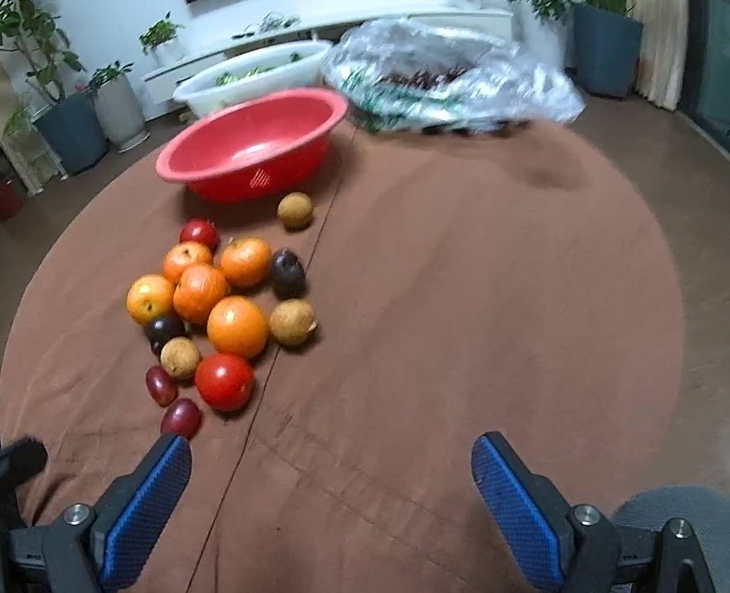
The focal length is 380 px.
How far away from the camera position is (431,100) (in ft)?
1.11

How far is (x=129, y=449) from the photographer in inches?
7.26

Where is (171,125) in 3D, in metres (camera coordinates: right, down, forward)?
(-1.229, -1.159, 2.059)

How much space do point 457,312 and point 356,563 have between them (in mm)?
152

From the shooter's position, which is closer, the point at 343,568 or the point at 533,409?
the point at 343,568

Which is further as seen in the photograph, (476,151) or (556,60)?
(556,60)

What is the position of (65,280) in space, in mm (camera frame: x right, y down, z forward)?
(-327, -26, 319)

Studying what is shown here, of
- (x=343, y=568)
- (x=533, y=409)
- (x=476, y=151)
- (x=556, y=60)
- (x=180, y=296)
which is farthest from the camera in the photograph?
(x=556, y=60)

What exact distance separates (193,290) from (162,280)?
38 millimetres

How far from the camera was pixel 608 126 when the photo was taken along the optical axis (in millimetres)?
1404

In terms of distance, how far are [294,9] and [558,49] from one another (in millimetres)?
1489

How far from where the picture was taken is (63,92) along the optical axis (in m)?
1.65

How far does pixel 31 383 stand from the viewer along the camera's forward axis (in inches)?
9.00

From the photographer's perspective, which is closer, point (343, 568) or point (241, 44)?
point (343, 568)

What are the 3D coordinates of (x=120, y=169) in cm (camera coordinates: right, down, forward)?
(-139.2, -78.5, 177.7)

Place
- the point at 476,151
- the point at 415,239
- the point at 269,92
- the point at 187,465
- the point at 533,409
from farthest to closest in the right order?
1. the point at 269,92
2. the point at 476,151
3. the point at 415,239
4. the point at 533,409
5. the point at 187,465

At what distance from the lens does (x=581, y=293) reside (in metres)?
0.22

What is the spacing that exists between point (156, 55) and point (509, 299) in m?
2.34

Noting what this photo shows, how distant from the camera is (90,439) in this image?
190mm

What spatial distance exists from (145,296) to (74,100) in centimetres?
247.2

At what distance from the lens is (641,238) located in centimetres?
25.3

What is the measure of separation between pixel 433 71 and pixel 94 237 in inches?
18.98

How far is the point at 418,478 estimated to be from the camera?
0.533 ft
